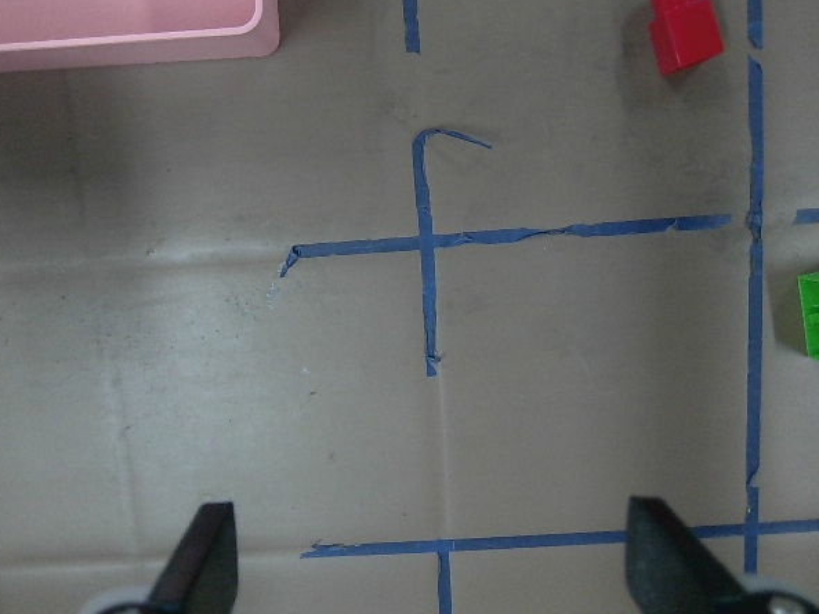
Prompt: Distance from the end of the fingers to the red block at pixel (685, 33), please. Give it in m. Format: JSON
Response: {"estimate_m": 0.385}

